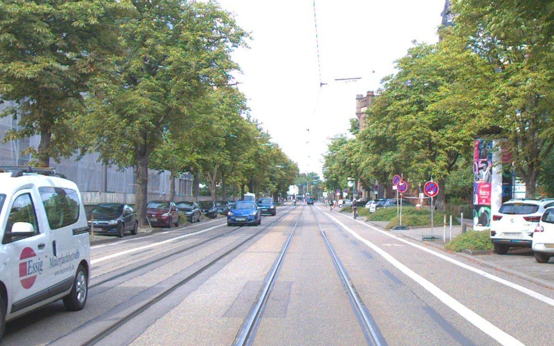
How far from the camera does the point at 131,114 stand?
33.0 meters

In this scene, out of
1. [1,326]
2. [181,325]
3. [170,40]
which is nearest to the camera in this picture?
[1,326]

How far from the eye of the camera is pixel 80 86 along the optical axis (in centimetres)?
2411

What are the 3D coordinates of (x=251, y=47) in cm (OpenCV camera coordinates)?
(-123, -593, 3656)

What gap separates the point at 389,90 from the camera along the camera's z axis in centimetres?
4480

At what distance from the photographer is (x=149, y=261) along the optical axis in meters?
18.1

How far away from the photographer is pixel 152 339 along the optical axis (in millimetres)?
7956

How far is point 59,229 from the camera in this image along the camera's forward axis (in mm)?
9284

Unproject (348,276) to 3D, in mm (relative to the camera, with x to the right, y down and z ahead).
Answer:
(1450, 1980, 14642)

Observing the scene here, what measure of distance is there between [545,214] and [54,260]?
1375 centimetres

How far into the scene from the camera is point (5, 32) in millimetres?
21641

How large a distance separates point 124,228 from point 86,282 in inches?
875

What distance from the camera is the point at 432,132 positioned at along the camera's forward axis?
4085 centimetres

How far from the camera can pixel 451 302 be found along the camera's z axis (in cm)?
1111

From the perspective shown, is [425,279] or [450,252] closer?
[425,279]

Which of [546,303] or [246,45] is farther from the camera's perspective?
[246,45]

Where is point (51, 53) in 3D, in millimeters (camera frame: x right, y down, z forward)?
(-6866, -3473, 22841)

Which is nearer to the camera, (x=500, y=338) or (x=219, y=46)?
(x=500, y=338)

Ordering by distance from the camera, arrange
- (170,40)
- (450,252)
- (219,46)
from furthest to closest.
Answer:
(170,40) > (219,46) > (450,252)

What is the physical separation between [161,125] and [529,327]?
30.4 m

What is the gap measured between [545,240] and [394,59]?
29.8m

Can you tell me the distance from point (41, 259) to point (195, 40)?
27795 millimetres

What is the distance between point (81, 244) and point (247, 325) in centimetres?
264
